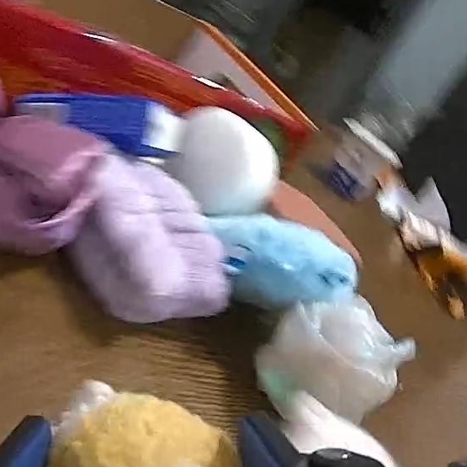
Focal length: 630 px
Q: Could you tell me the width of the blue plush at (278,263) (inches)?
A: 1.5 inches
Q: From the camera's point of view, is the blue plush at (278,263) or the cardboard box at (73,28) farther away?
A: the cardboard box
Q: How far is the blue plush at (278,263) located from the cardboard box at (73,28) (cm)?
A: 17.9 centimetres
